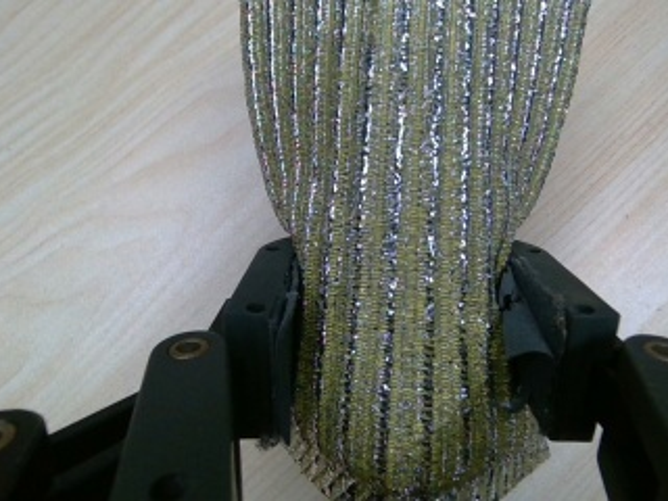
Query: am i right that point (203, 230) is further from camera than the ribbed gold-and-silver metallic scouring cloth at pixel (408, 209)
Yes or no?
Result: Yes
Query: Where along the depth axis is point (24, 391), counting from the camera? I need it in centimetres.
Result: 14.8 centimetres
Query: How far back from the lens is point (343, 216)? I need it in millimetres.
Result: 82 millimetres
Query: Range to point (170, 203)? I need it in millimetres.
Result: 158 millimetres
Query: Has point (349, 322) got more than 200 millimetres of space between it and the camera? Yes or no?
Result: No
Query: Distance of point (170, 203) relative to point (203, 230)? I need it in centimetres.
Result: 1.6 centimetres
